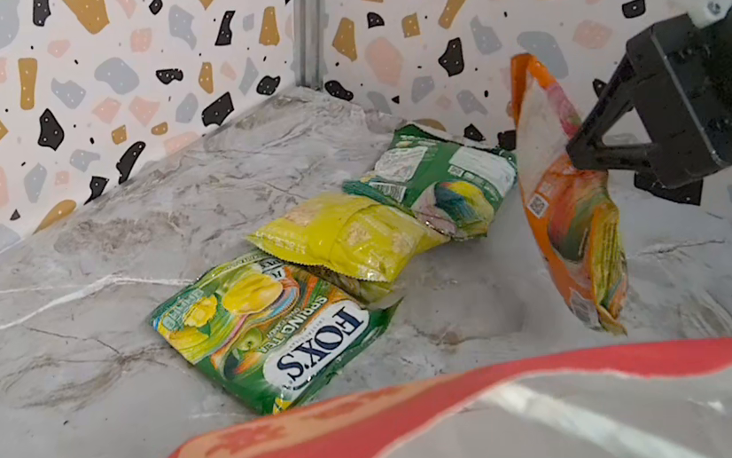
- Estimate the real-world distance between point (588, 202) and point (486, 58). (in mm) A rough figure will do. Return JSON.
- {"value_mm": 385}
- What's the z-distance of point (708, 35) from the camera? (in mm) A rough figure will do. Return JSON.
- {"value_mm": 326}
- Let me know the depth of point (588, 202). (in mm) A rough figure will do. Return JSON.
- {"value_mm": 420}
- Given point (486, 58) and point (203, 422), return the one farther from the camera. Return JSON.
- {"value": "point (486, 58)"}
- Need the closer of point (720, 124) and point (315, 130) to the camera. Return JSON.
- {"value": "point (720, 124)"}
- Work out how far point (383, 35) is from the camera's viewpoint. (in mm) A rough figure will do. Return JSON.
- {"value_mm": 825}
